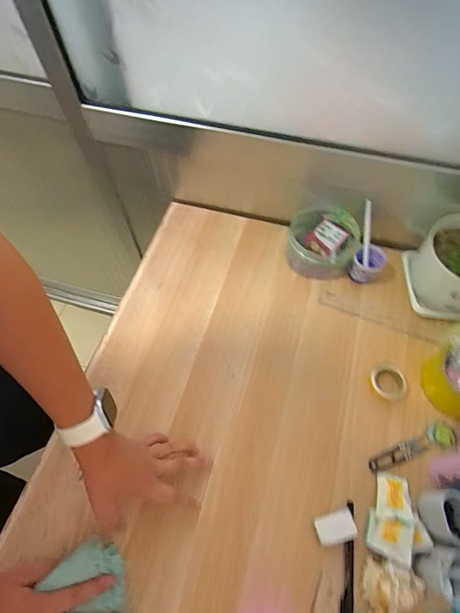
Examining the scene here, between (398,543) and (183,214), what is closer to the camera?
(398,543)

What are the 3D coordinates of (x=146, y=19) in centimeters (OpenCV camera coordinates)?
(-11.0, -37.5, 45.4)

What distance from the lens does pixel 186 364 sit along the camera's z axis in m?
0.554

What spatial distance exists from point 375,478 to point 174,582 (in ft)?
0.942

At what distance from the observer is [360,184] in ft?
1.906

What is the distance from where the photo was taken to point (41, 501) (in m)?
0.463

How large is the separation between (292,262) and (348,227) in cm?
12.2

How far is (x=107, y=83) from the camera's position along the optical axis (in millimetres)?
540

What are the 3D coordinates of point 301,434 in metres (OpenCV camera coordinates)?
(0.102, 0.183, 0.493)

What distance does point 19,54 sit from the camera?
1.907 ft

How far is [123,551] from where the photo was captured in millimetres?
428

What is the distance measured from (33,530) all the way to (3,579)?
71mm

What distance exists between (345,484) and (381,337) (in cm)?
23.3

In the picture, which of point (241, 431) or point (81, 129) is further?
point (81, 129)

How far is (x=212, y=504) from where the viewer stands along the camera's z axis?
18.27 inches

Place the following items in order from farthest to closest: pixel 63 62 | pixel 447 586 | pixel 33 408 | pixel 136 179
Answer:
pixel 136 179 → pixel 33 408 → pixel 63 62 → pixel 447 586

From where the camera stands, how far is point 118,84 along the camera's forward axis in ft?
1.760

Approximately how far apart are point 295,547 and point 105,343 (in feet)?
1.311

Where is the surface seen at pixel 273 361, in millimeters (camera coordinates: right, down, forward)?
(69, 87, 550)

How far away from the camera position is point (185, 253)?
2.161ft

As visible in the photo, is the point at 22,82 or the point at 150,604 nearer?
the point at 150,604

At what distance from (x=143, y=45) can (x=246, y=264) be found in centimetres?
36.5

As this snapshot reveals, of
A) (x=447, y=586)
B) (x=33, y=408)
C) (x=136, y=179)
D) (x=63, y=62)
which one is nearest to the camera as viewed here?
(x=447, y=586)
